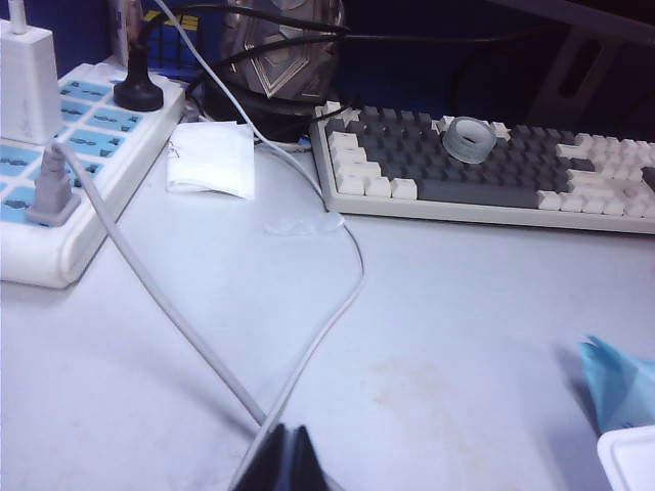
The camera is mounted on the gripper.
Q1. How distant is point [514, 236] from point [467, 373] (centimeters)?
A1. approximately 18.0 centimeters

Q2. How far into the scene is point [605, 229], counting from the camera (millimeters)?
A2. approximately 435 millimeters

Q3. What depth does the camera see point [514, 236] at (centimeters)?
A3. approximately 41.5 centimeters

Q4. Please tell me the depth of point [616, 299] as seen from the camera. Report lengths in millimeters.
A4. approximately 373 millimeters

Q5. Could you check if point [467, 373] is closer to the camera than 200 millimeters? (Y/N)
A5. N

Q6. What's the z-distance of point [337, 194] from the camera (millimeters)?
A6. approximately 371 millimeters

